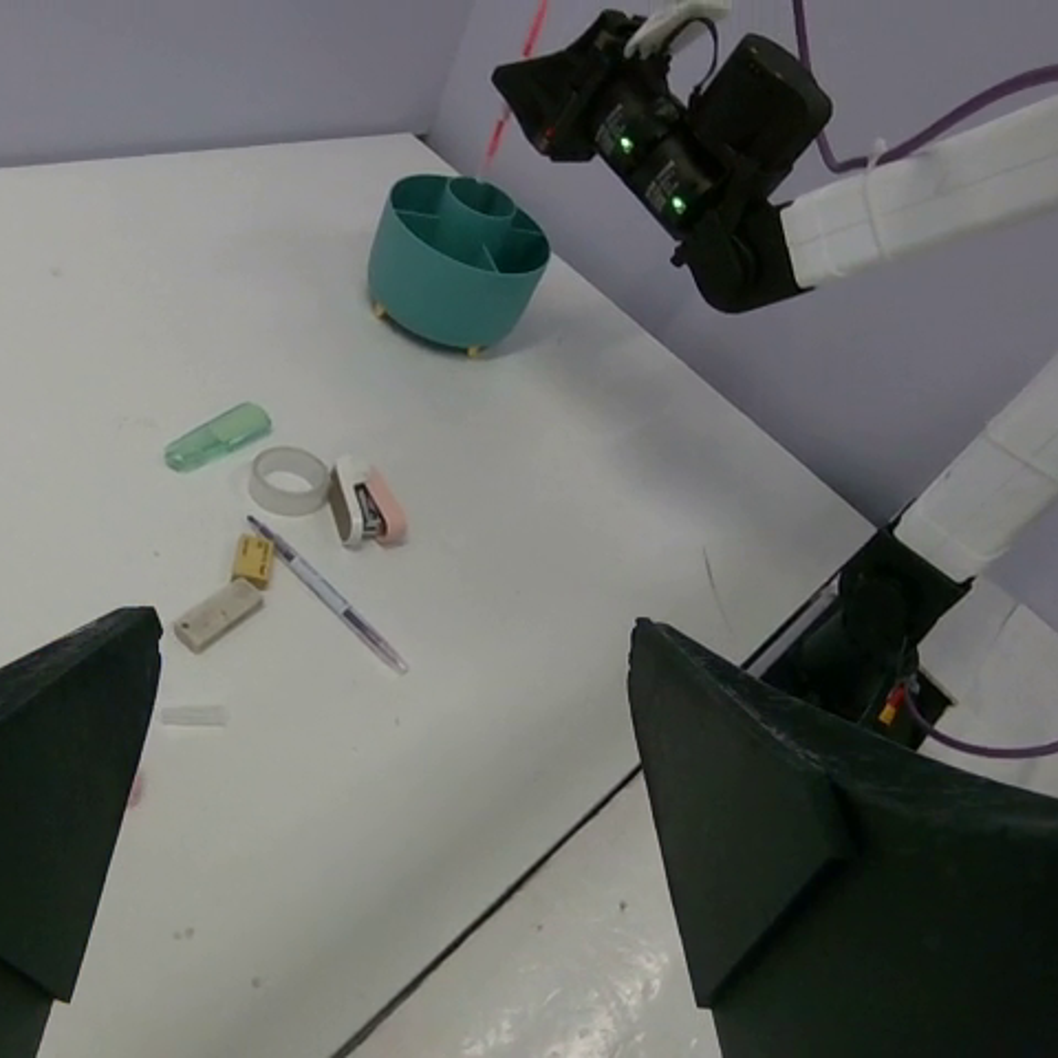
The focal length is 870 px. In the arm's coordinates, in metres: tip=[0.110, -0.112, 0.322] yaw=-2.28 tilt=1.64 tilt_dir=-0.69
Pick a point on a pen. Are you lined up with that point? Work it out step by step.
Pen: pixel (307, 574)
Spot straight below the gripper: (171, 1053)
Gap right in the picture ≈ 0.031 m
Gap up in the picture ≈ 0.272 m
Picture right, in the arm's axes = (cos(yaw), sin(yaw)) = (cos(-2.28), sin(-2.28)) = (-0.651, -0.759)
Picture up, in the arm's axes = (-sin(yaw), cos(yaw)) = (0.759, -0.651)
Move = gap right × picture right + gap up × picture up = 0.031 × (-0.651, -0.759) + 0.272 × (0.759, -0.651) = (0.186, -0.201) m
Goal = tip + move = (0.110, -0.112) + (0.186, -0.201) = (0.296, -0.313) m
Distance to move = √(0.186² + (-0.201)²) = 0.274 m
Lined up (within 0.02 m)? 0.274 ≥ 0.02, so no
